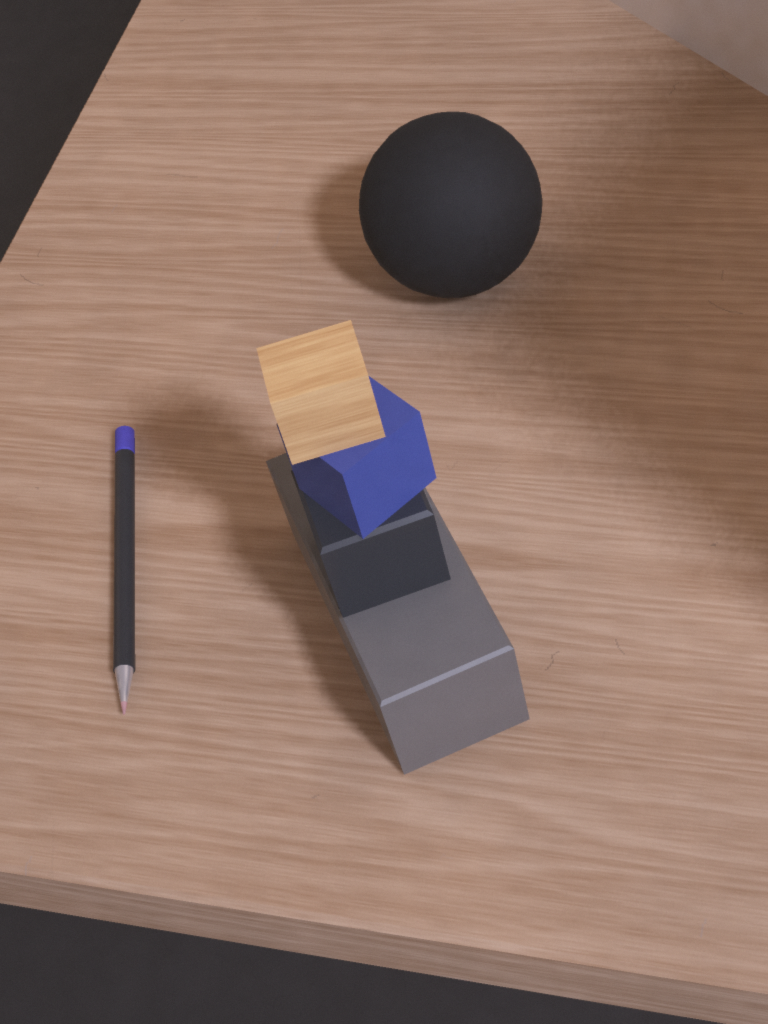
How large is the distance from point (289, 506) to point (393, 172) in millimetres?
135

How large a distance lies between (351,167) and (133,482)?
17.8 cm

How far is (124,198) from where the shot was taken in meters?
0.68

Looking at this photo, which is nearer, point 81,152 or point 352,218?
point 352,218

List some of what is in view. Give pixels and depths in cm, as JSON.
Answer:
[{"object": "pen", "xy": [124, 562], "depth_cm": 54.8}, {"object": "ball", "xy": [450, 204], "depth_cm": 55.7}]

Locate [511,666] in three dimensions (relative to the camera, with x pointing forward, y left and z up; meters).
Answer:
(0.464, -0.037, -0.044)

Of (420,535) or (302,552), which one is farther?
(302,552)

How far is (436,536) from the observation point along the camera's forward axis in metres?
0.46

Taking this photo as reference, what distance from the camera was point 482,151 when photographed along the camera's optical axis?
561mm

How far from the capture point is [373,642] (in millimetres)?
467

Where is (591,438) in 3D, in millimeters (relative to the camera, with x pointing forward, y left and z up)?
(553, -71, 25)

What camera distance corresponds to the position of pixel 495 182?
0.56 metres

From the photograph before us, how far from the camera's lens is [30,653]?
54.0 centimetres

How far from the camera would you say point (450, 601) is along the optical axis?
47.1 centimetres

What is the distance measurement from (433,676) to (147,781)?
0.10 m

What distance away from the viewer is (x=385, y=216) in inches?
22.37

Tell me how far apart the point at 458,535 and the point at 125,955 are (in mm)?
1025

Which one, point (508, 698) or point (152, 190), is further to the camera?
point (152, 190)
